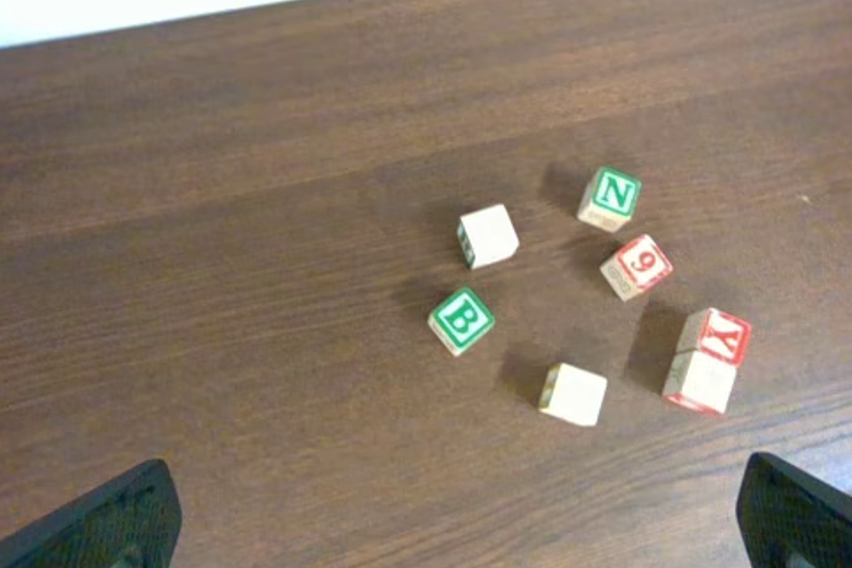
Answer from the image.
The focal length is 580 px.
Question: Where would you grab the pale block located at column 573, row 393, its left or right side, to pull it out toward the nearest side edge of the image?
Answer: Right.

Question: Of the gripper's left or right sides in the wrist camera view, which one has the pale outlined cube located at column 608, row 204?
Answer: Right.

